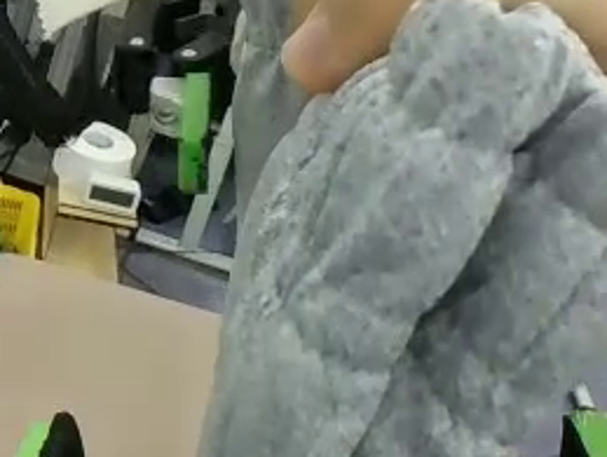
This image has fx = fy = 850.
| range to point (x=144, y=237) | 2609 mm |
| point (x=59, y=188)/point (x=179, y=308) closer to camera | Point (x=179, y=308) |
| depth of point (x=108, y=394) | 763 mm |
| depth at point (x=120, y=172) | 2005 mm |
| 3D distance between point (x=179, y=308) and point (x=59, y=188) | 1199 mm |
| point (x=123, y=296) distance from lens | 891 mm |
